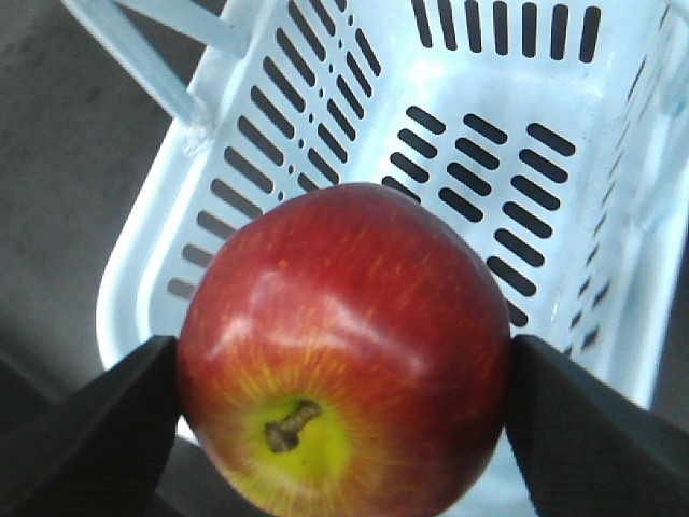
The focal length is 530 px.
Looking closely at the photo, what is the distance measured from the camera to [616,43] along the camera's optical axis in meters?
0.30

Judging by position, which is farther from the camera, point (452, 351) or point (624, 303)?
point (624, 303)

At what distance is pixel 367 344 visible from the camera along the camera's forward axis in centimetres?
9.6

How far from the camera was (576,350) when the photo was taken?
0.22m

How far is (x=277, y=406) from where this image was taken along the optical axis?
0.289 feet

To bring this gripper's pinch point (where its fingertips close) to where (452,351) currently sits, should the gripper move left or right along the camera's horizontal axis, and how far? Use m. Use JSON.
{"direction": "right", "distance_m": 0.020}

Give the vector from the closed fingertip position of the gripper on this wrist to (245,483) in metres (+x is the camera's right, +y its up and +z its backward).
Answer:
(-0.019, -0.016, 0.012)

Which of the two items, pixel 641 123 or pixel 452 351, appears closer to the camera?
pixel 452 351

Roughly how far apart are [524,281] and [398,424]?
24.1 cm

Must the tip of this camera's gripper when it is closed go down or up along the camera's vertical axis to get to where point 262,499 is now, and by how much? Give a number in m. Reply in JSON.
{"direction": "down", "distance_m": 0.020}

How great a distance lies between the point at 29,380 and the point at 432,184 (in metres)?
0.32

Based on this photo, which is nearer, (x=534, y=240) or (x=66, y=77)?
(x=534, y=240)

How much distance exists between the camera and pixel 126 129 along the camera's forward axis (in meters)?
0.47

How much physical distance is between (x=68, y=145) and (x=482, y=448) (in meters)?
0.48

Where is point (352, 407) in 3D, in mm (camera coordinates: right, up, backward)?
(1, -28, -96)

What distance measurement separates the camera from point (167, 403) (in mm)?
112

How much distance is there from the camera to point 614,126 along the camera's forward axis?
313 mm

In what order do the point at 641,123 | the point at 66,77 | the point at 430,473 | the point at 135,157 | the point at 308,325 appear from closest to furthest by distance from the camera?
1. the point at 430,473
2. the point at 308,325
3. the point at 641,123
4. the point at 135,157
5. the point at 66,77

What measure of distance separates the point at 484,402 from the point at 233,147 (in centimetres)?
18.0

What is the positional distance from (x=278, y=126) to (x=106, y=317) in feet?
0.43

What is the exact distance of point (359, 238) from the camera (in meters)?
0.11

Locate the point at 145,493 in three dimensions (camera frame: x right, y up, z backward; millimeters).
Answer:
(-37, -46, -103)

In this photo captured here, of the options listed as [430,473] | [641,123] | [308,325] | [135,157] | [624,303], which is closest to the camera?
[430,473]

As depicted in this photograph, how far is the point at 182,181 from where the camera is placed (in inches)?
9.18

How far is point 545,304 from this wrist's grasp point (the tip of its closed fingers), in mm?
222

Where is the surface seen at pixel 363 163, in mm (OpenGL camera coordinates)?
(13, 56, -355)

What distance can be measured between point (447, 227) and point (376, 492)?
59mm
